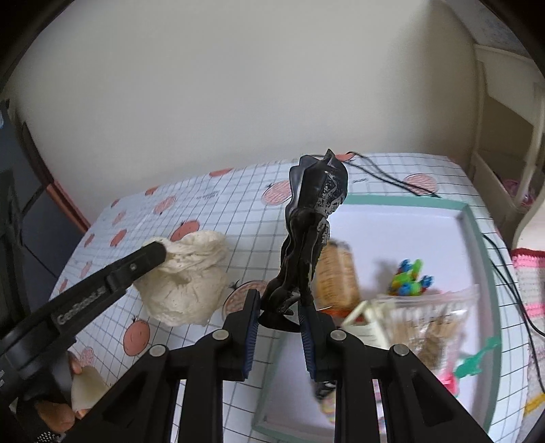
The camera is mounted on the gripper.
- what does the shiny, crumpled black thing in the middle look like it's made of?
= thin shiny plastic
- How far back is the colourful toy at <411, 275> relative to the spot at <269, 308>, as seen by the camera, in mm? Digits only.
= 53
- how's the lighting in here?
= fairly soft, with some shadowy areas
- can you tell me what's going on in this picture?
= a black gripper is over a table with a patterned cloth, where a pale tray of assorted items sits beside a crumpled cream bag or cloth, with a shiny black crumpled item near the jaws.
